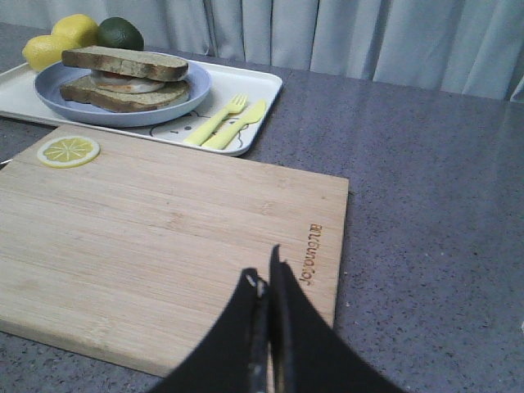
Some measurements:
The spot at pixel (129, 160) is 16 mm above the countertop.
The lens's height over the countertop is 246 mm.
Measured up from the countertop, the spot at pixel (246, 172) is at 17 mm.
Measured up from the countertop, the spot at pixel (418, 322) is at 0 mm.
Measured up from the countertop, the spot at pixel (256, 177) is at 18 mm.
